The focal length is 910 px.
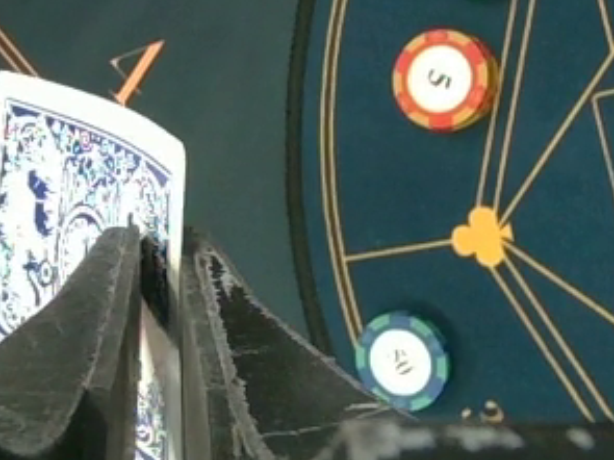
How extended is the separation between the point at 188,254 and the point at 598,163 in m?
0.268

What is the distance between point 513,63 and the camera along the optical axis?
0.376 m

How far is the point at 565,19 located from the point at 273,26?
135 millimetres

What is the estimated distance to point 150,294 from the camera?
0.140m

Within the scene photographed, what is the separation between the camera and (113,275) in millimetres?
115

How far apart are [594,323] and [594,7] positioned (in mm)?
120

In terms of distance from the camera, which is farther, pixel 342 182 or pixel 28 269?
pixel 342 182

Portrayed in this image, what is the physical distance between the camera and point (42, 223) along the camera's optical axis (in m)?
0.178

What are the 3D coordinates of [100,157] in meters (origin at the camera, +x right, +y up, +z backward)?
(-0.037, 0.013, -0.158)

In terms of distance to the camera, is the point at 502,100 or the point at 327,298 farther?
the point at 327,298

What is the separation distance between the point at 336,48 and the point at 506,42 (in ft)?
0.253

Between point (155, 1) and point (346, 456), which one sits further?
point (155, 1)

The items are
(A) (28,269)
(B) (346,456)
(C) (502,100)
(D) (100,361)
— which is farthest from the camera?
(C) (502,100)

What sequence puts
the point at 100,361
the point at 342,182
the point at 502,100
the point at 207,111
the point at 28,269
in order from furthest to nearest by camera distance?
the point at 207,111 > the point at 342,182 > the point at 502,100 > the point at 28,269 > the point at 100,361

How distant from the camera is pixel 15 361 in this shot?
3.45 inches

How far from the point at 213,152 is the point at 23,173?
0.276 metres

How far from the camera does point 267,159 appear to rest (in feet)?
1.435

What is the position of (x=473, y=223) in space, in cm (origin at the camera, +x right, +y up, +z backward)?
(6.6, 0.4, -38.8)

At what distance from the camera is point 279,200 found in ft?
1.427

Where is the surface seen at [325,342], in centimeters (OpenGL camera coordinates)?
(0.6, -5.0, -42.7)

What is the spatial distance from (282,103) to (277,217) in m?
0.054

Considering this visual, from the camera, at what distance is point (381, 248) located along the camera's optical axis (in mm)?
409

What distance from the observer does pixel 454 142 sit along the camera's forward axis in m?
0.390
